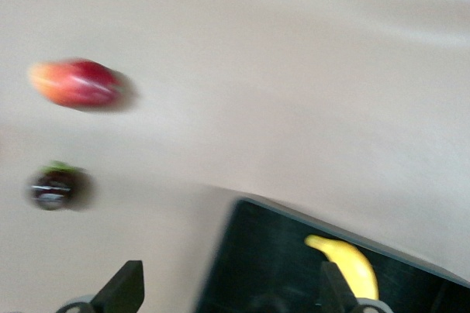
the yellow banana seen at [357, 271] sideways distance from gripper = Right 5.8 inches
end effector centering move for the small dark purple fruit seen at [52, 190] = Left 10.2 inches, then up 0.3 inches
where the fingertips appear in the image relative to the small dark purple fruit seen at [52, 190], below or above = Below
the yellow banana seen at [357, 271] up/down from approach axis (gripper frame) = Down 3.8 inches
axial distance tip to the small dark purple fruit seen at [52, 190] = 9.4 inches
